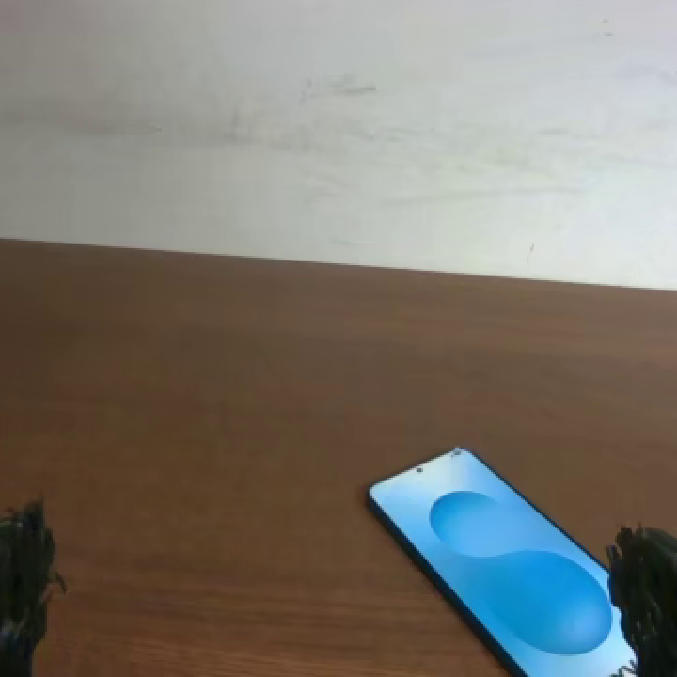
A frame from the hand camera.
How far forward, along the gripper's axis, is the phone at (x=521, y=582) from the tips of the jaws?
Around 14.2 cm to go.
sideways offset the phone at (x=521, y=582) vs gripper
About 8.6 cm right.
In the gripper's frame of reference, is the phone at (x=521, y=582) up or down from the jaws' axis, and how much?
It's 16.2 cm down.
